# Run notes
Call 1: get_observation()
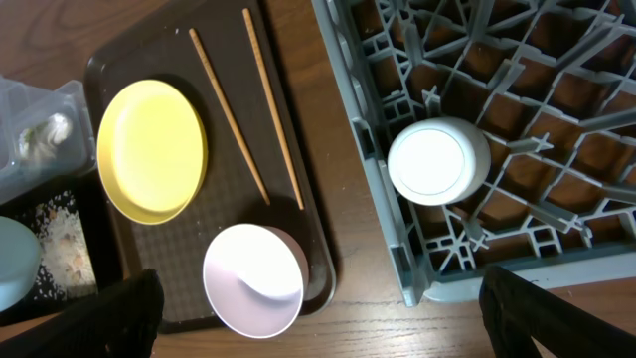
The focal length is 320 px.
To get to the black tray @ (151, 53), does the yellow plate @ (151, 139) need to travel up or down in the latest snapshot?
up

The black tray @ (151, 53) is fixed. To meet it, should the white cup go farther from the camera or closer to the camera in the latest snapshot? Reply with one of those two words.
farther

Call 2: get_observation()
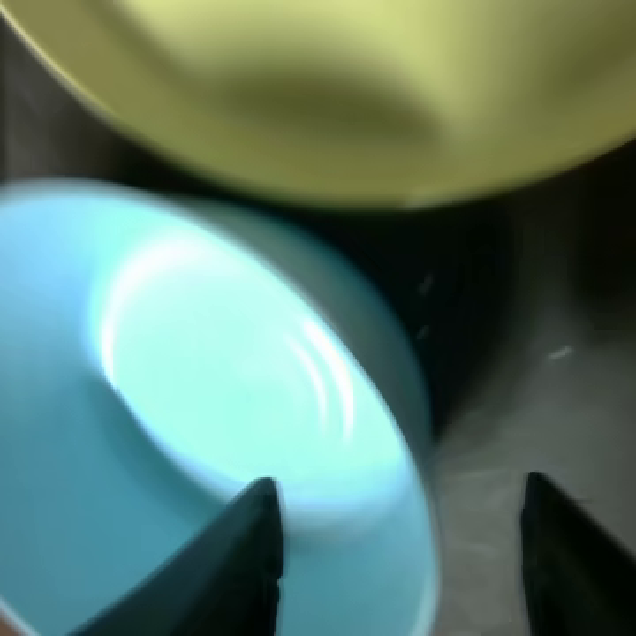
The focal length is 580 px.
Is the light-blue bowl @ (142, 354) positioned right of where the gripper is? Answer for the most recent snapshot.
no

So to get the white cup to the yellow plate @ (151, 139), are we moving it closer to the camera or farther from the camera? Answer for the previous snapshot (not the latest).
farther

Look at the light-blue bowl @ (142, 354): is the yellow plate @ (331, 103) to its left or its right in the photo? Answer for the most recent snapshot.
right

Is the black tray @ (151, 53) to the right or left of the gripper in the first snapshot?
left

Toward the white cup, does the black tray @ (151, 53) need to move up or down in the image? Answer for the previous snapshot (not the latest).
down

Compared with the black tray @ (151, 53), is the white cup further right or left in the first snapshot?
right

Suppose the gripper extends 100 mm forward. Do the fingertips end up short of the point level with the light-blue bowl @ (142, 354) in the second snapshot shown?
no

